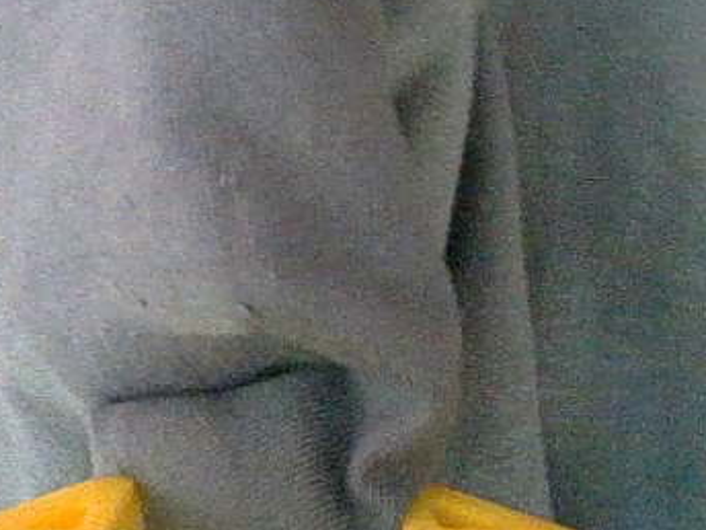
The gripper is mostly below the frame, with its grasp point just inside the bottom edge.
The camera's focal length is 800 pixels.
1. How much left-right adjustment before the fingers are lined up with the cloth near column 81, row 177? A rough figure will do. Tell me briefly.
2 centimetres to the left.
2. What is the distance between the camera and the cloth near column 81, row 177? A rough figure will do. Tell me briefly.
Approximately 9 centimetres.
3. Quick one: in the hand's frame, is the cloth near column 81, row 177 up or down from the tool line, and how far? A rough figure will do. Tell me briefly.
It's 4 centimetres up.
